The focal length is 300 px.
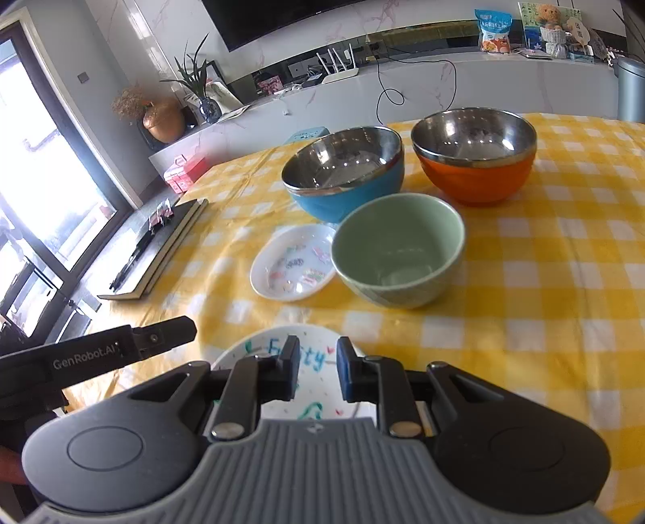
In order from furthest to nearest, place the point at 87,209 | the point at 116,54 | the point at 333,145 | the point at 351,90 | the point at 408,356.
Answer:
the point at 87,209
the point at 116,54
the point at 351,90
the point at 333,145
the point at 408,356

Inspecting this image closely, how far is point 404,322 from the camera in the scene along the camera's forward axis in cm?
21.9

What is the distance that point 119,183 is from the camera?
2026 mm

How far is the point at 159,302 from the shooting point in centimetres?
35.9

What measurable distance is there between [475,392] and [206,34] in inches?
84.63

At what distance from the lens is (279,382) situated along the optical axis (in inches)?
3.48

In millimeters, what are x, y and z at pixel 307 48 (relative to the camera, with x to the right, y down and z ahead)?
(-53, -1282, 1389)

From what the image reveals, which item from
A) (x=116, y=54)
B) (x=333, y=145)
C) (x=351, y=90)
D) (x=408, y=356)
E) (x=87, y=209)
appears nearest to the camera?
(x=408, y=356)

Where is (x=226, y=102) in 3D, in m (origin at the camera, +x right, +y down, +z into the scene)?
(-0.587, -1.099, 1.690)

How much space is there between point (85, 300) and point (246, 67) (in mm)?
1853

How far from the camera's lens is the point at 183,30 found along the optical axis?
53.78 inches

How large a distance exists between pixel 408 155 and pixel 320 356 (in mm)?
299

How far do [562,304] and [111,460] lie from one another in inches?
10.15

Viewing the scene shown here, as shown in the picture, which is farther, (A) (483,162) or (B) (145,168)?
(B) (145,168)

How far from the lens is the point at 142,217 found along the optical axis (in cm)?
201.8

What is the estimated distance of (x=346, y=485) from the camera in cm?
4.1

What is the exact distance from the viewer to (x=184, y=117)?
6.278 ft

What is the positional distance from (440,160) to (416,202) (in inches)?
1.75

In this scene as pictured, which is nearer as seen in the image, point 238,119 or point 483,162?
point 483,162

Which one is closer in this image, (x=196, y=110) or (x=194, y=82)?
(x=194, y=82)

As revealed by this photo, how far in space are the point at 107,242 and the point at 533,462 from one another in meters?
2.686

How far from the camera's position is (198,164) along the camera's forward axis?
180.2cm

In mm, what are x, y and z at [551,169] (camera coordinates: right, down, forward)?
(274, -120, 260)
